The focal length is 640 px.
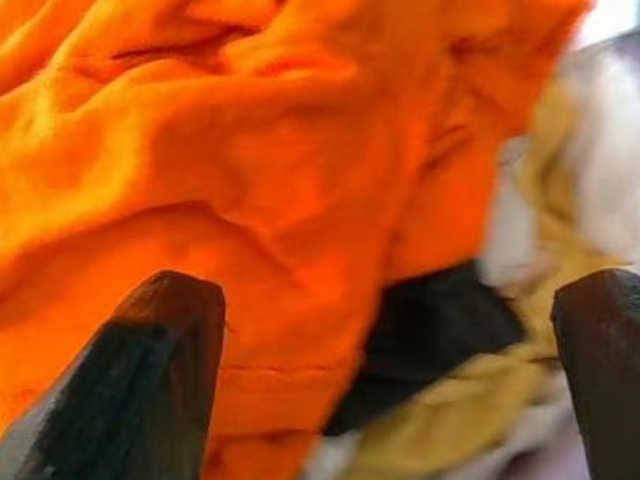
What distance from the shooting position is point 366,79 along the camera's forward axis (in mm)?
165

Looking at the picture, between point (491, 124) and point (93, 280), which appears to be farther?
point (491, 124)

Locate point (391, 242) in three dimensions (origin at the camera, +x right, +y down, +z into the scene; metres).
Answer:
(0.021, 0.001, 0.187)

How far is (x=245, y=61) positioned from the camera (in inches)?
6.39

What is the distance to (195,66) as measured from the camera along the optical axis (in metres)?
0.17

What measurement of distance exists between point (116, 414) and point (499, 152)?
183 mm

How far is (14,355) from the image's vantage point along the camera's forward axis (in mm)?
163

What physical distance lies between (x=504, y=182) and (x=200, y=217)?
0.386 feet

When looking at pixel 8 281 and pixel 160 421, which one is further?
pixel 8 281

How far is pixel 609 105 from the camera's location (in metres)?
0.27

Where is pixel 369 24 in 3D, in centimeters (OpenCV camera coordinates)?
(1.3, -5.7, 17.0)

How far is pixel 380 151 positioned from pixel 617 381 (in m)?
0.10

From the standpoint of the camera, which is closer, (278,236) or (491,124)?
(278,236)

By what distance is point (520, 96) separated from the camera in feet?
0.75

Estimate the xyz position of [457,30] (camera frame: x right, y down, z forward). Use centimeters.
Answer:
(4.6, -7.0, 21.3)

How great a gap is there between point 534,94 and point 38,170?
0.17 meters

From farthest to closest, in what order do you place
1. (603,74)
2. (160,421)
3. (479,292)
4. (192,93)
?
1. (603,74)
2. (479,292)
3. (192,93)
4. (160,421)

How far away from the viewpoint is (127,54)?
0.544ft

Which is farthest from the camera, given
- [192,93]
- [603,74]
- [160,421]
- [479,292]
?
[603,74]

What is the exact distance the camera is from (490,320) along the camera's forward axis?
0.652 ft

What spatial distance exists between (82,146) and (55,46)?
4.6 cm

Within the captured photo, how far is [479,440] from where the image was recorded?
20.5 cm

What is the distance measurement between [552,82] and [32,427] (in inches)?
9.85
